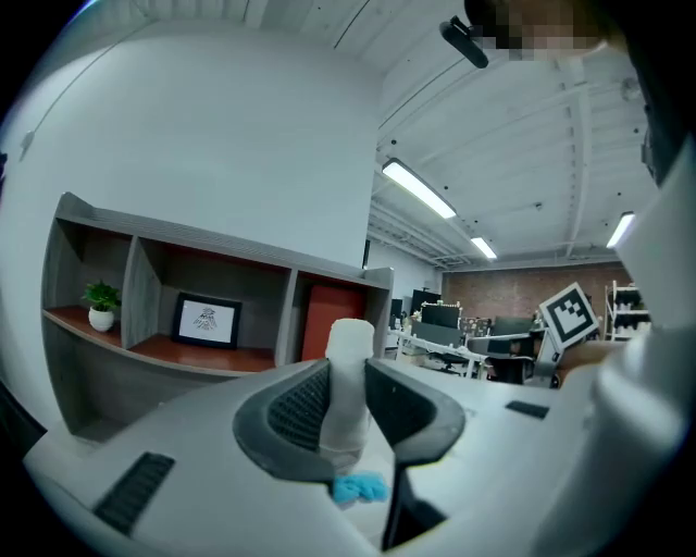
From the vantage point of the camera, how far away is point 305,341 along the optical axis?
416 mm

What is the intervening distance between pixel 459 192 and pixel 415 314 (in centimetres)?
210.0

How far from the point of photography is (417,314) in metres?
2.707

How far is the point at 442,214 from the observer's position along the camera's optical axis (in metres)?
1.919

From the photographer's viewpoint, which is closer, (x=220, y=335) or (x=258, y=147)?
(x=220, y=335)

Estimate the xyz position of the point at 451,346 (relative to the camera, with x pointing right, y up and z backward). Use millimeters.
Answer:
(1379, -904, -1869)

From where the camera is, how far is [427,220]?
289.1cm

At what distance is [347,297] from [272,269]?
0.738ft

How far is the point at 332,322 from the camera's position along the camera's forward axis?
45.3cm

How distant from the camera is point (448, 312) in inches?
82.01

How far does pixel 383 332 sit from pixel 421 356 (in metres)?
2.772

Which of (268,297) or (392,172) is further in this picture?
(392,172)

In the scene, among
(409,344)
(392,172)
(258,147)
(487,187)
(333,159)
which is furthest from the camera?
(409,344)

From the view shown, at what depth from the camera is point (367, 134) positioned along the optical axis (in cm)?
61.5

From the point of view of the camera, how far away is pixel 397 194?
2.336m

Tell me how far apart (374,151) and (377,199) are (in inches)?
82.85

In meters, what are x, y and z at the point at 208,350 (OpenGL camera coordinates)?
(-0.315, -0.164, -0.286)
